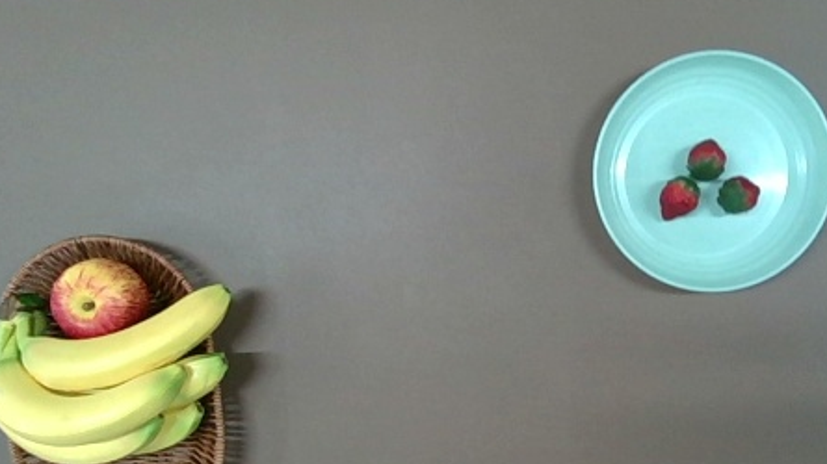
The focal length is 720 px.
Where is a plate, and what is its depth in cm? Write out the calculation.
Pixel: (736, 99)
Edge pixels: (714, 51), (714, 290)
Size in pixels = 290 - 51 = 239 px
True size ≈ 19.8 cm
Distance = focal length · true size / size in pixels = 720 · 19.8 / 239 = 59.6 cm
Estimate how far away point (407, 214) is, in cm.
63.9
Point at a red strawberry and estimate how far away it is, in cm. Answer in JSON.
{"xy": [679, 197], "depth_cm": 59.1}
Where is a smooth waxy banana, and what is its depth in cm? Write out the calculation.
Pixel: (67, 364)
Edge pixels: (25, 368), (221, 321)
Size in pixels = √((221 - 25)² + (368 - 321)²) = 202 px
True size ≈ 15.9 cm
Distance = focal length · true size / size in pixels = 720 · 15.9 / 202 = 56.7 cm
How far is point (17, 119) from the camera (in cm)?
65.6
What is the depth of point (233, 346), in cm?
65.9
